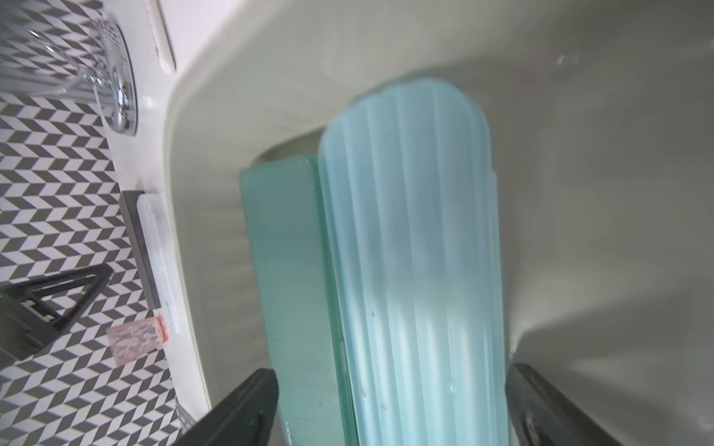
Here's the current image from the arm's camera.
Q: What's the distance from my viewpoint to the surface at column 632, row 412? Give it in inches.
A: About 3.2 in.
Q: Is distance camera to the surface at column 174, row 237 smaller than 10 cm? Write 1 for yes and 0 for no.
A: 0
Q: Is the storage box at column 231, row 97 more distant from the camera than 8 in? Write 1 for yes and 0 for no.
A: 0
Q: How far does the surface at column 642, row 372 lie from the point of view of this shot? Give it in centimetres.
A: About 7.8 cm.
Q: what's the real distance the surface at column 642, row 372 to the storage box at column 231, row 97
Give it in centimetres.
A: About 16.8 cm.
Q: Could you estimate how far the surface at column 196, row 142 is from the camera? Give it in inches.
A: About 4.8 in.
